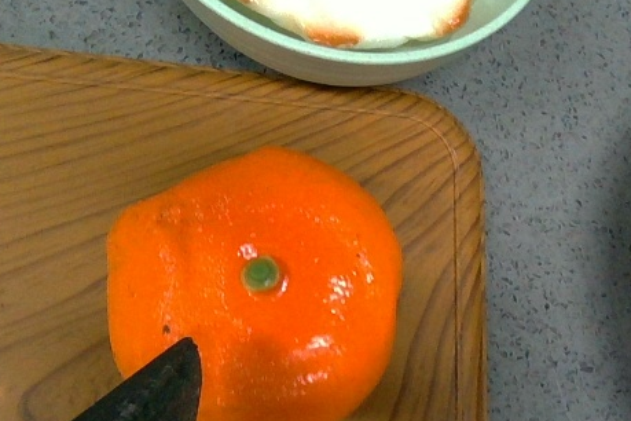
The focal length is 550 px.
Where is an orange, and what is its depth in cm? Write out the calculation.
Pixel: (267, 259)
Endpoints: (107, 297), (397, 297)
Apparent size = 397 − 107 = 290 px
Physical size ≈ 6.6 cm
Depth = focal length × physical size / apparent size = 550 × 6.6 / 290 = 12.5 cm
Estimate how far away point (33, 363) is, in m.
0.154
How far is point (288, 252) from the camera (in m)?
0.120
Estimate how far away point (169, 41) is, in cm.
19.2
